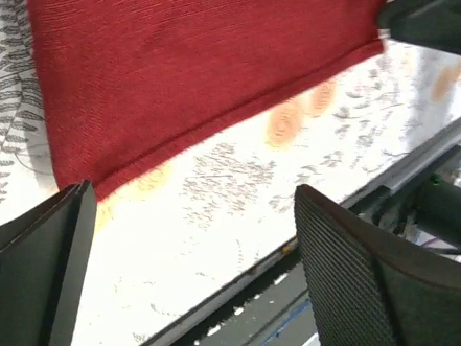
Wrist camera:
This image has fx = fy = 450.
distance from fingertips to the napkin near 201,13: 10 centimetres
